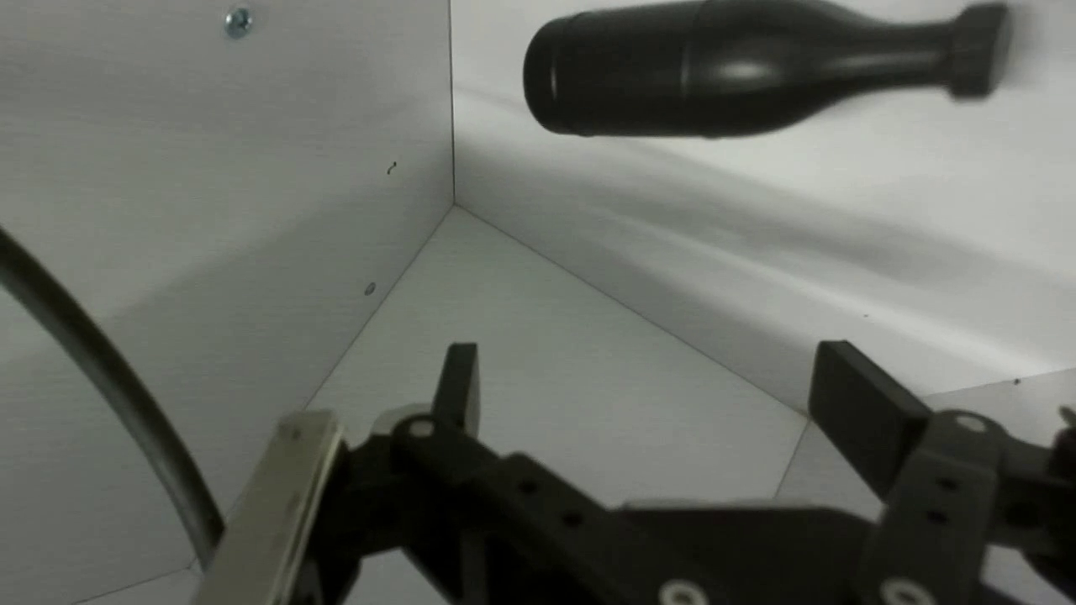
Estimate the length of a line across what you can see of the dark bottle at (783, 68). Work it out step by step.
Physical size: about 12.1 cm
Edge pixels: (524, 68), (1003, 68)
Size in pixels = 1003 - 524 = 479 px
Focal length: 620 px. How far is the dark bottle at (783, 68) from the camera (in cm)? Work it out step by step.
Depth = focal length * physical size / size in pixels = 620 * 12.1 / 479 = 15.7 cm
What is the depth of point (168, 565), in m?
0.275
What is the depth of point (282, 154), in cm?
18.0
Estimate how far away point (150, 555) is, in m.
0.255
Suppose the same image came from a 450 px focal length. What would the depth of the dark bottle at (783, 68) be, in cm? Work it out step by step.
Depth = focal length * physical size / size in pixels = 450 * 12.1 / 479 = 11.4 cm
